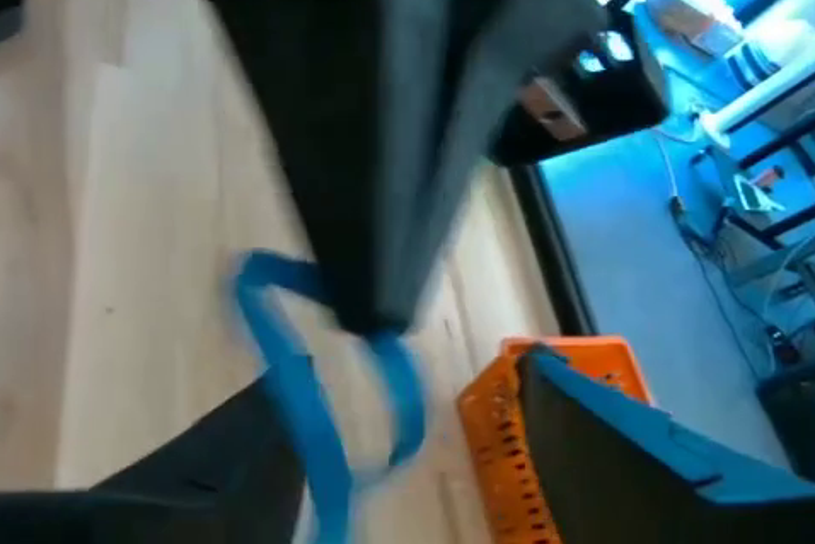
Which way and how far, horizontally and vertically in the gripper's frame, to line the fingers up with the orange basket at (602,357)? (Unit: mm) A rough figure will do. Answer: 132 mm to the right, 108 mm down
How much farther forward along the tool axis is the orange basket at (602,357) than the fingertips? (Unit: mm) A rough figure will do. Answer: 208 mm
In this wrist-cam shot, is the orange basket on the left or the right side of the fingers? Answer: right
